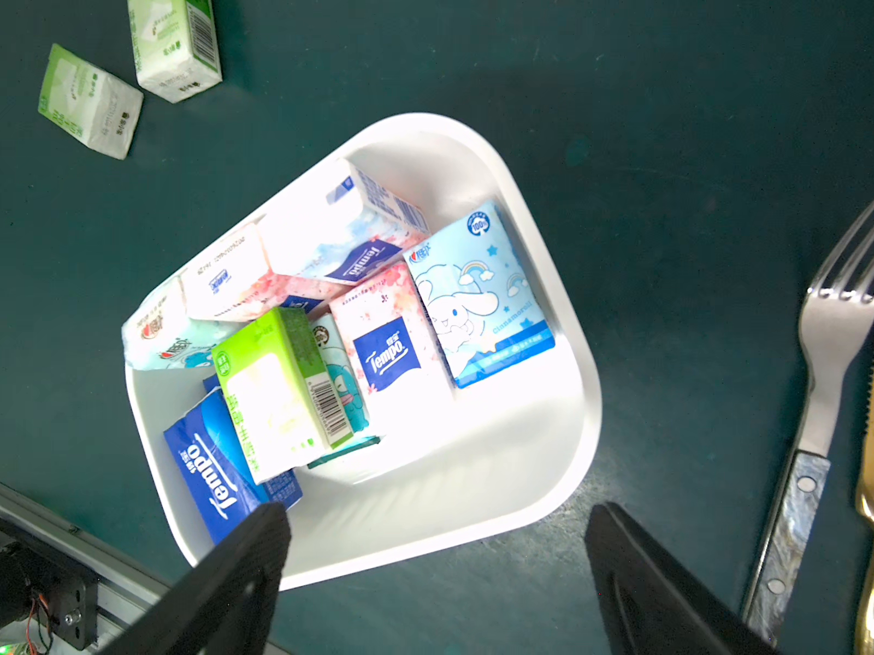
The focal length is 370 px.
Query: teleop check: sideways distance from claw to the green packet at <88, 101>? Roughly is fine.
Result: Something like 26 centimetres to the left.
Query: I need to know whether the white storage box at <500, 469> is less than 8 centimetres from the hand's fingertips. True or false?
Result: false
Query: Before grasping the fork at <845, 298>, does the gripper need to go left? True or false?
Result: false
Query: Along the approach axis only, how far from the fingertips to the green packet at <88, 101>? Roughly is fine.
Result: Approx. 26 centimetres.
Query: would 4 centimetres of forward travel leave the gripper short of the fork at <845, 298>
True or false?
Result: true
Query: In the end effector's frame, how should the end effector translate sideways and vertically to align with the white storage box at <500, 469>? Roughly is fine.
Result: You'd move 4 centimetres to the right and 6 centimetres down.
